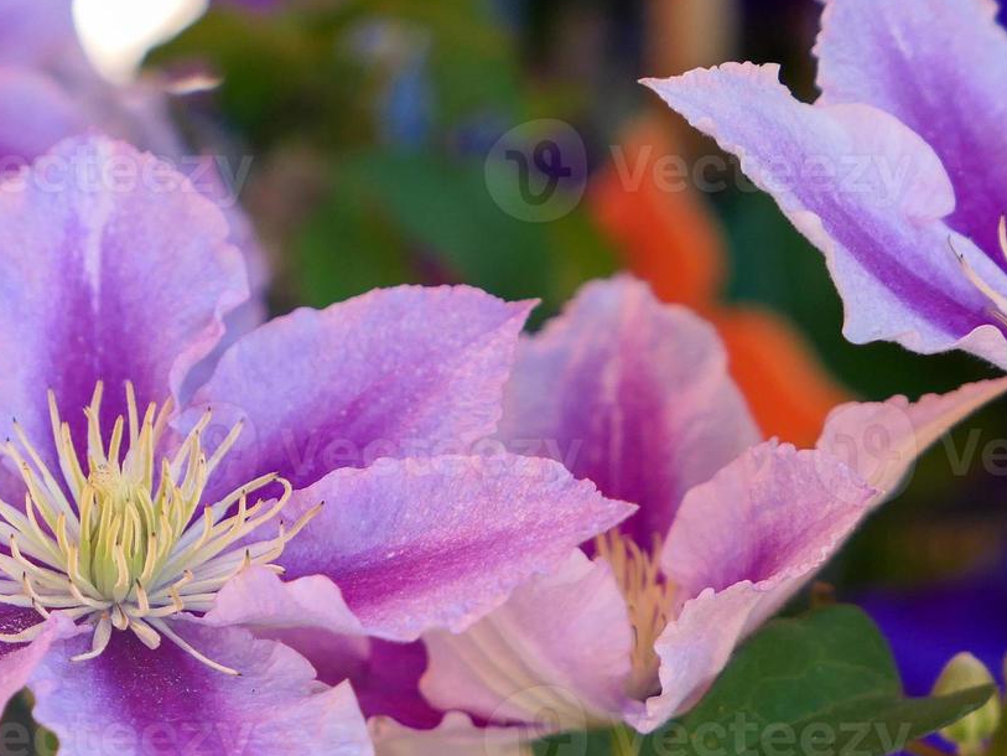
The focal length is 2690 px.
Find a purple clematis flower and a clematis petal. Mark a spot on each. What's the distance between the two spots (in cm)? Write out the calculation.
Purple clematis flower: at (139, 521), depth: about 32.9 cm
Clematis petal: at (427, 543), depth: about 31.7 cm
Gap in the image plane: about 3.4 cm
Depth gap = 32.9 - 31.7 = 1.2 cm
Straight-line distance = sqrt(gap in the image plane^2 + depth gap^2) = sqrt(3.4^2 + 1.2^2) = 3.6 cm
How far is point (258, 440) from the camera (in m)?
0.338
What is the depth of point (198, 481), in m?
0.331
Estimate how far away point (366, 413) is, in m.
0.332
